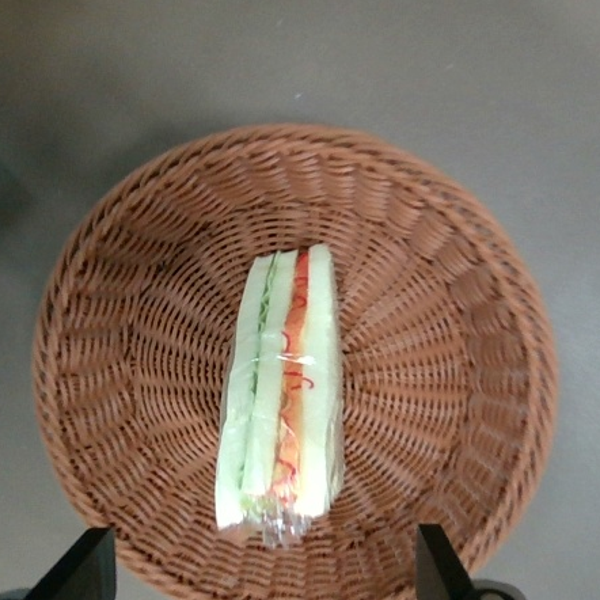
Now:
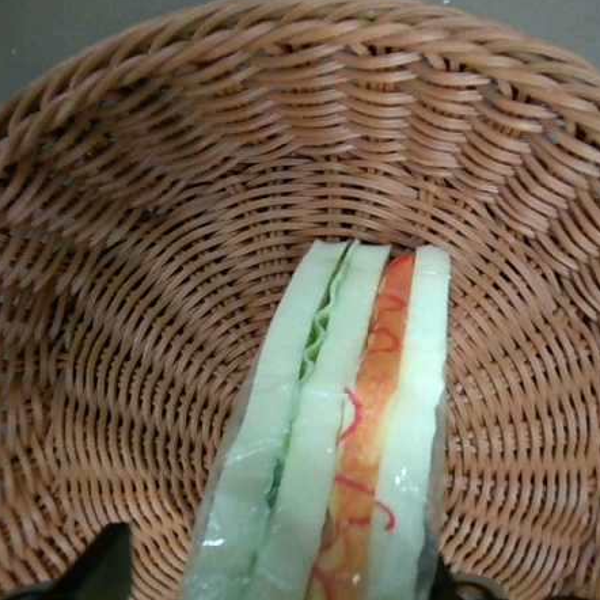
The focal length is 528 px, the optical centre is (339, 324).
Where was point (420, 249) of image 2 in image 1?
[311, 247]
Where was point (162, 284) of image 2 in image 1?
[179, 304]
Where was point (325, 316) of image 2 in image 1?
[266, 298]
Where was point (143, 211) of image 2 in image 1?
[157, 265]
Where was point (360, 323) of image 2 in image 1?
[285, 296]
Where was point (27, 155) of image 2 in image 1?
[93, 253]
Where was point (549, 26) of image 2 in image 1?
[364, 93]
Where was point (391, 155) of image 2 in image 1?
[287, 197]
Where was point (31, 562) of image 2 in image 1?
[146, 481]
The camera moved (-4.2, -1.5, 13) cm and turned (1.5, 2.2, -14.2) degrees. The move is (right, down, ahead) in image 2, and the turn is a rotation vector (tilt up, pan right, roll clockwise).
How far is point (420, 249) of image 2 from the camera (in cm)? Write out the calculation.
In image 1: (311, 247)
Lens distortion: small
Without the rotation = (311, 247) rotated by (-1.5, -2.2, 14.2) degrees = (309, 254)
Disparity in x = 309 - 420 = -111 px
Pixels from centre = 309 - 339 = -30 px
Depth = (focal length · move right - pixels from centre · move ahead) / disparity = (528 · (-4.2) - (-30) · 13) / (-111) = (-2217.6 - (-390)) / (-111) = -1827.6 / (-111) = 16.5 cm
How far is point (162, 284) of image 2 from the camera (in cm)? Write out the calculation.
In image 1: (179, 304)
Lens distortion: small
Without the rotation = (179, 304) rotated by (-1.5, -2.2, 14.2) degrees = (165, 276)
Disparity in y = 276 - 284 = -8 px, too small to triangulate
Depth ≈ 19.1 cm
